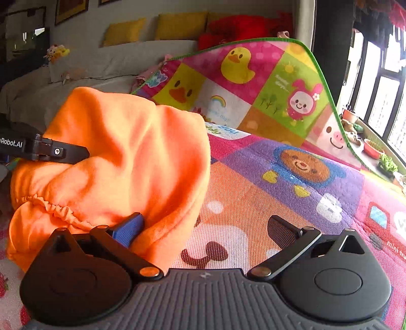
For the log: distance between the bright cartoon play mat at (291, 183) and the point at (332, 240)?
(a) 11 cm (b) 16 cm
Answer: (b) 16 cm
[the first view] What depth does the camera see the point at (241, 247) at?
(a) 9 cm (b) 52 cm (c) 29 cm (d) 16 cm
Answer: (d) 16 cm
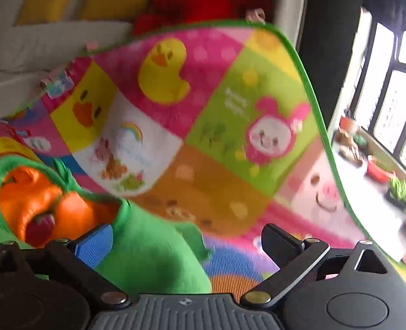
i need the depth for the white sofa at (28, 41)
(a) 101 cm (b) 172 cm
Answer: (a) 101 cm
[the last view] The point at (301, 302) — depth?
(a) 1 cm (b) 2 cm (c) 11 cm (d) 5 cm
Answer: (d) 5 cm
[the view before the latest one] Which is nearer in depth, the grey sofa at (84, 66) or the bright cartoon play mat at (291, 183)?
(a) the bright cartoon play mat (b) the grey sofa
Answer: (a) the bright cartoon play mat
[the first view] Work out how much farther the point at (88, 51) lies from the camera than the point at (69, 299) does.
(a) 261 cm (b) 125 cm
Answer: (b) 125 cm
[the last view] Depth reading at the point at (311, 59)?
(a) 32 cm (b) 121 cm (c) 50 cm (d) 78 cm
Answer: (d) 78 cm
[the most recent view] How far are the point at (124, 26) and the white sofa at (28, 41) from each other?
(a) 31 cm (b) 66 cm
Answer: (b) 66 cm
